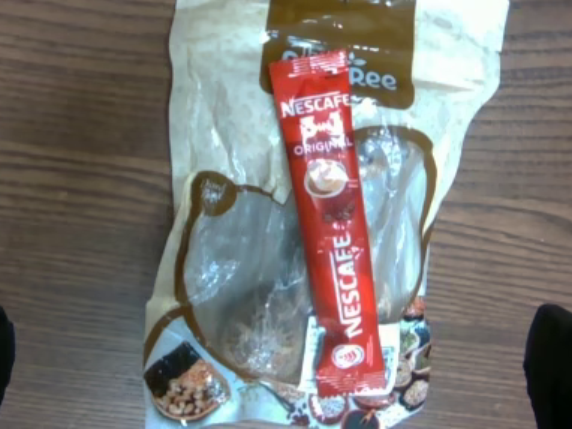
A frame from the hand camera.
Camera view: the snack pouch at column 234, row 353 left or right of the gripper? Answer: left
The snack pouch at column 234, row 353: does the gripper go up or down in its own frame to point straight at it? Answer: down
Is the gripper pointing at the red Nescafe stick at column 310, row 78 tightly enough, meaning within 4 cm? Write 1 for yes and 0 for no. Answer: 1
